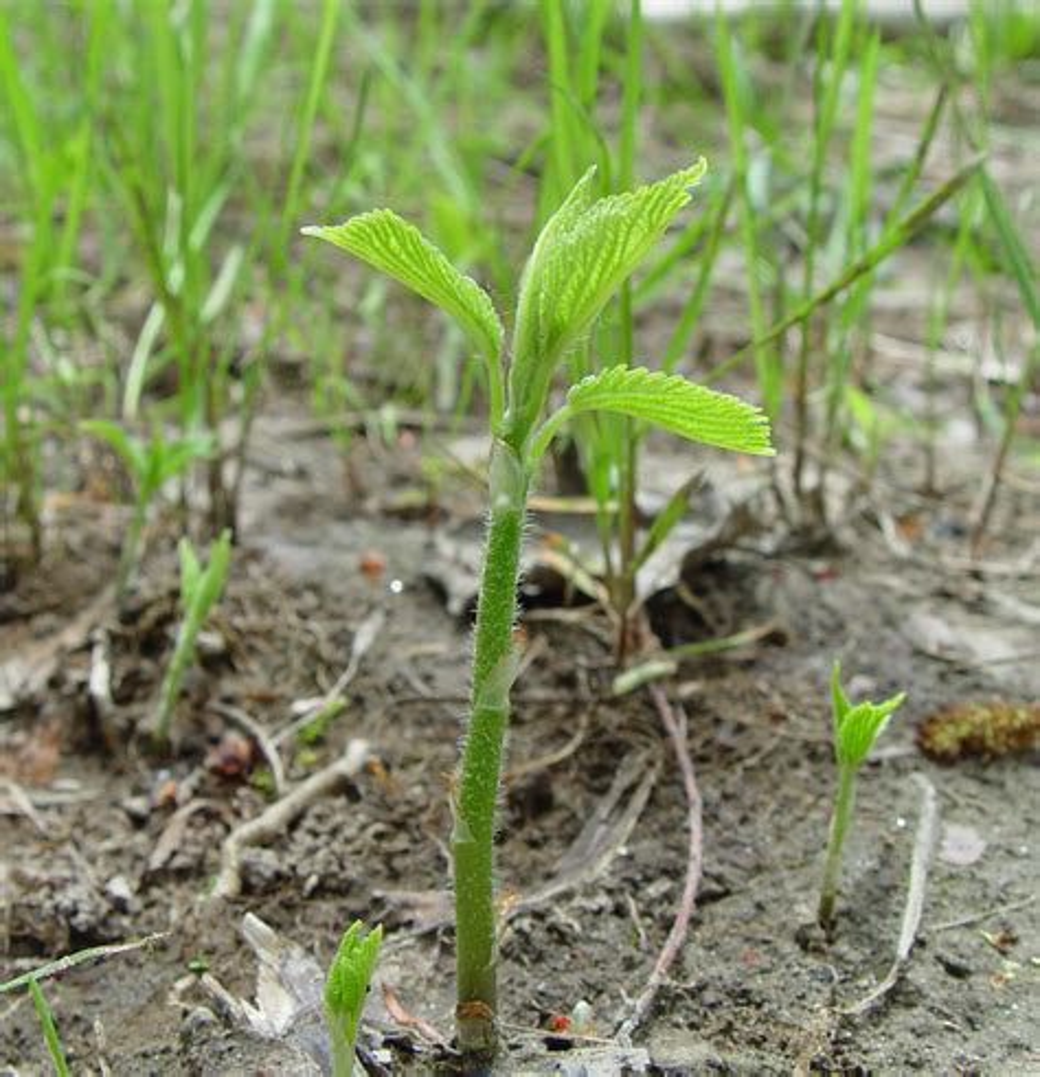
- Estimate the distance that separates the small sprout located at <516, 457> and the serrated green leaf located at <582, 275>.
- 0.025 metres
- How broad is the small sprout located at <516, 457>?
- 0.064 metres
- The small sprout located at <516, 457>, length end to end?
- 0.111 metres
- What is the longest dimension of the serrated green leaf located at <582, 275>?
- 0.040 metres
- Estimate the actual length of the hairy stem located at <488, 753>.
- 0.080 metres
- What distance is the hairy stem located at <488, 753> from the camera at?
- 0.289 metres
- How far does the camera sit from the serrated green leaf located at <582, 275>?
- 0.268 metres
